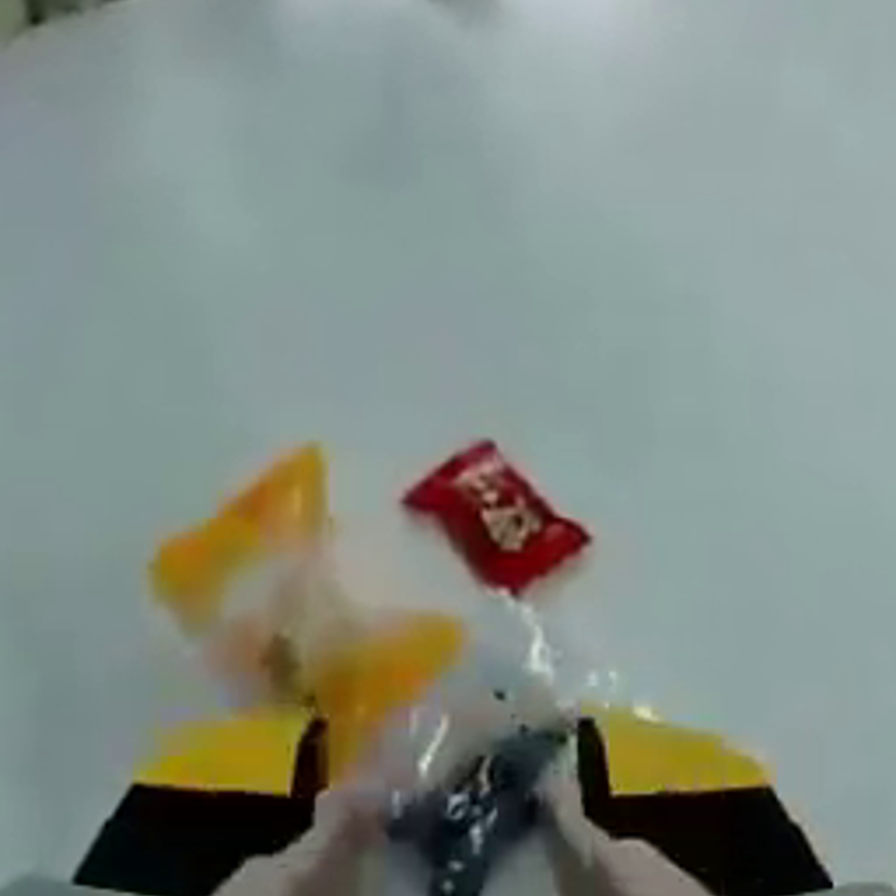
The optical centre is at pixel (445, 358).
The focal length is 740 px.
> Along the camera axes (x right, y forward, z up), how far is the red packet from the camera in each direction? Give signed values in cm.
(1.0, 17.7, -3.3)
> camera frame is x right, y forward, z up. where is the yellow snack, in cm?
(-3.7, 15.5, -4.4)
